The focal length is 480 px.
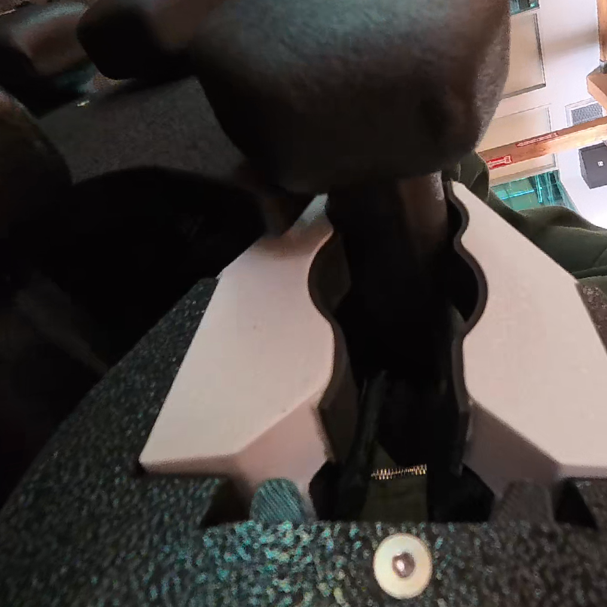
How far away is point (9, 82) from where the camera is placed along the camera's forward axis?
0.837 feet

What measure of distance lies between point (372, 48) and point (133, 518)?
0.071m

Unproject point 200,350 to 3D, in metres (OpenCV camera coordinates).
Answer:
(-0.015, 0.007, 0.086)

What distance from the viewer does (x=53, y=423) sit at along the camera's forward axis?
4.91 inches

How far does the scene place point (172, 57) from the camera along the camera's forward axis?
18.0 cm

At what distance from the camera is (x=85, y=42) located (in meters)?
0.202

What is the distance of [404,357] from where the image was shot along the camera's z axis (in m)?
0.128

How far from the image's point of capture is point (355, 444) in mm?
132

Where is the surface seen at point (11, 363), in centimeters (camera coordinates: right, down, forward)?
(-5.7, 1.0, 11.5)

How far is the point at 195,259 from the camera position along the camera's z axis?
0.425 ft

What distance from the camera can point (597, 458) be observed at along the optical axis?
0.200 feet

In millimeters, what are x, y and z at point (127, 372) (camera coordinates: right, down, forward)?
(-26, 9, 84)

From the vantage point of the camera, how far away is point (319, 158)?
8.0 cm
